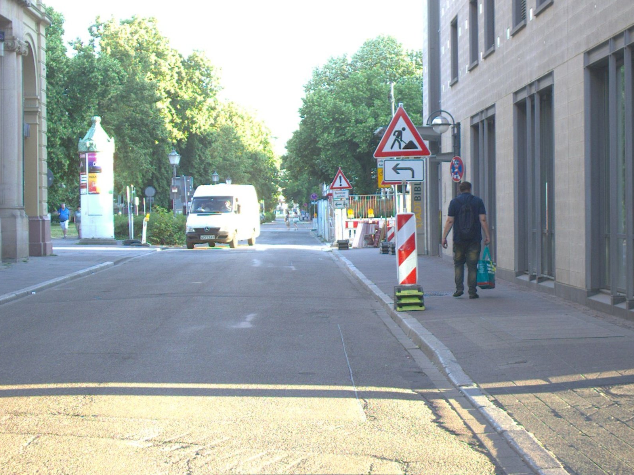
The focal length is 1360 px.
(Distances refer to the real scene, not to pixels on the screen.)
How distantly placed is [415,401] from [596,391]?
4.86 feet

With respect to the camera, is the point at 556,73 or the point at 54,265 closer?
the point at 556,73

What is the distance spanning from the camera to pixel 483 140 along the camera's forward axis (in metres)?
30.3

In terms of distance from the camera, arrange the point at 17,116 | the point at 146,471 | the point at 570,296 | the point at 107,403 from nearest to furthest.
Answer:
the point at 146,471
the point at 107,403
the point at 570,296
the point at 17,116

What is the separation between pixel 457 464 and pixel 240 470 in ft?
4.56

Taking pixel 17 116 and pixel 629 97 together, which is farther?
pixel 17 116

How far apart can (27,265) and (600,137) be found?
19.5m

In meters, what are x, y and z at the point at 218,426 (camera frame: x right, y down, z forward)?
(-0.70, 1.34, 9.71)

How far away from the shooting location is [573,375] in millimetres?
11988

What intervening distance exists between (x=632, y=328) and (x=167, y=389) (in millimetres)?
6365

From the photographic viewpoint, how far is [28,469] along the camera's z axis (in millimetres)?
8015

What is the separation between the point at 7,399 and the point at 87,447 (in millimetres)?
2574

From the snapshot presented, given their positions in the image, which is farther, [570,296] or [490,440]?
[570,296]

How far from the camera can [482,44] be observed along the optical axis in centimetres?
3033

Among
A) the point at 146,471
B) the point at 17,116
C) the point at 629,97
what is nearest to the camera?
the point at 146,471

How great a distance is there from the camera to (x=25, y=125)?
35.6 meters

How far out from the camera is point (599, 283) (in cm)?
1835

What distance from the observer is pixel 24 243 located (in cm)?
3548

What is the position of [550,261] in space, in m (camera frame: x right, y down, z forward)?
(3.79, 0.38, 22.06)

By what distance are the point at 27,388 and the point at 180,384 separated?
52.1 inches

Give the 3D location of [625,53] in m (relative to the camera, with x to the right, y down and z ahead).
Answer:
(3.81, -2.26, 16.78)

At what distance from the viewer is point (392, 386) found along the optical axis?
12125mm

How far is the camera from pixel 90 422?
9.82 m
